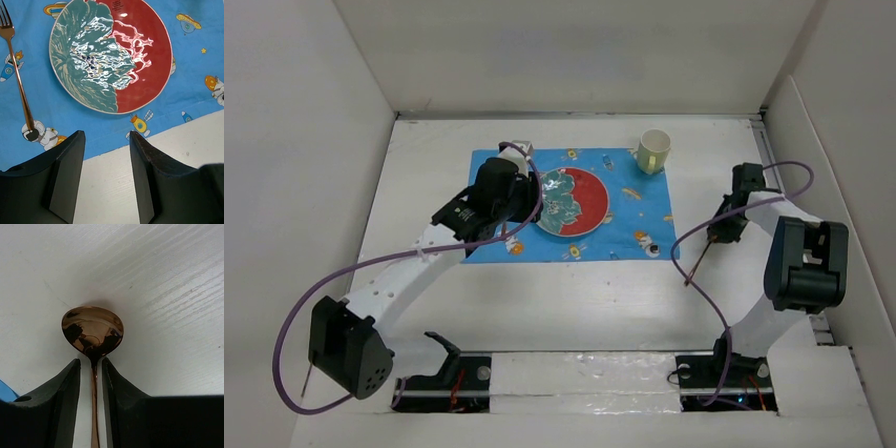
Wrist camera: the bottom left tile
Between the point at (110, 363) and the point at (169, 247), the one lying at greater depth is the point at (110, 363).
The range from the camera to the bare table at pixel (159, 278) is 115 mm.
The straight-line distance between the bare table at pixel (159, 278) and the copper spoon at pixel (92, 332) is 52 mm.
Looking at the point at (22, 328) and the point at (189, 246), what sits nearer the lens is the point at (189, 246).
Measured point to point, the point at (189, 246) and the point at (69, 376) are 96 mm apart.
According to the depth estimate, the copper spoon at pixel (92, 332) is 120 mm from the camera.
